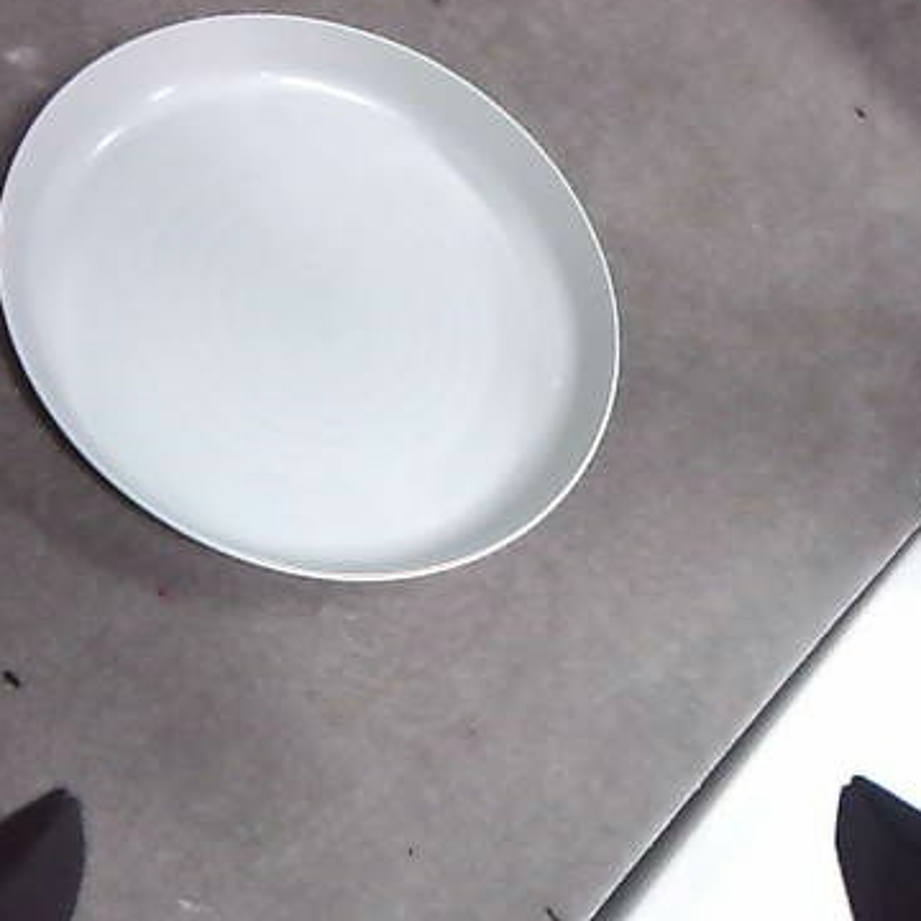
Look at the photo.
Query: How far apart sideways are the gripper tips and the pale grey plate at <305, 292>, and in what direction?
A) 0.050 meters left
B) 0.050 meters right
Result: A
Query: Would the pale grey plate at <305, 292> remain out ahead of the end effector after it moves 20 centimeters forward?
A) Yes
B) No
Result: A
